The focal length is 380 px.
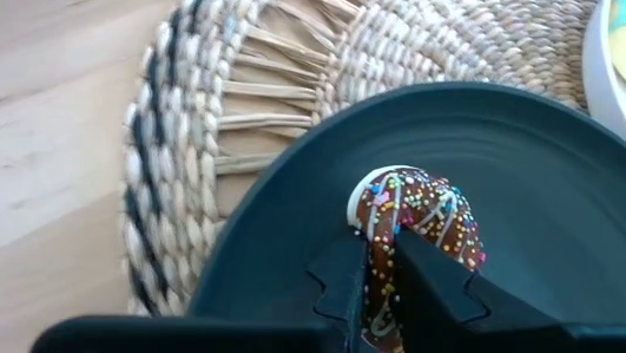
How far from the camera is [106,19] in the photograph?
151 millimetres

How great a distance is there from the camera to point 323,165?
0.121 metres

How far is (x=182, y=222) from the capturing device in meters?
0.131

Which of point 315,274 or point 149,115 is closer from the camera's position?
point 315,274

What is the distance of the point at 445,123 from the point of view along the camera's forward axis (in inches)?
5.42

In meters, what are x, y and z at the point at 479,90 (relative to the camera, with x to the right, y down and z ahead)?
(0.060, -0.031, 0.135)

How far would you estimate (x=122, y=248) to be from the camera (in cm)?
12.5

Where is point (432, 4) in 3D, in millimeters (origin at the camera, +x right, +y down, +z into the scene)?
(59, -85, 185)

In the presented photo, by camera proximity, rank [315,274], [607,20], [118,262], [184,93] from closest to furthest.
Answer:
[315,274] → [118,262] → [184,93] → [607,20]

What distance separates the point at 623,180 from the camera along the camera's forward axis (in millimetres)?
144

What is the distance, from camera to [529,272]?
0.141 m

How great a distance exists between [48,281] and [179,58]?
3.46 inches

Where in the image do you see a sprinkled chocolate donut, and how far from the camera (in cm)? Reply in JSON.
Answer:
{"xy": [415, 226], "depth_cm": 10.0}

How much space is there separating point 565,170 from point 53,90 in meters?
0.195

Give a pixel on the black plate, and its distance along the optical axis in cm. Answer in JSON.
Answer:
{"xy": [612, 196], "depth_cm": 14.6}

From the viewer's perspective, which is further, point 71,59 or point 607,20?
point 607,20

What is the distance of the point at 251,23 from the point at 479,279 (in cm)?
13.7

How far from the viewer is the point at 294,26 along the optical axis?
0.167 meters

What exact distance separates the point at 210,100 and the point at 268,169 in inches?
1.97
